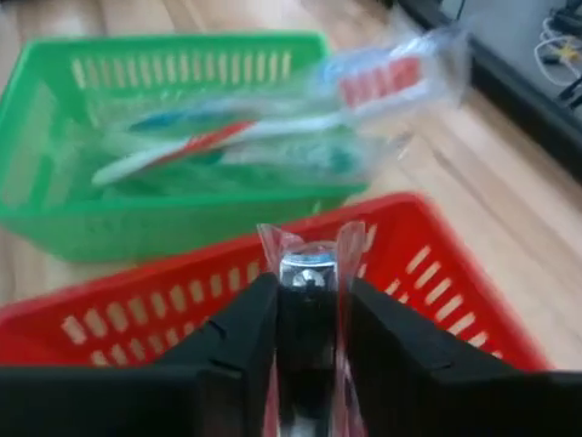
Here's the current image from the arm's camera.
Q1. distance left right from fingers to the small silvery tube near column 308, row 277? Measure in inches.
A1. Left 0.1 inches

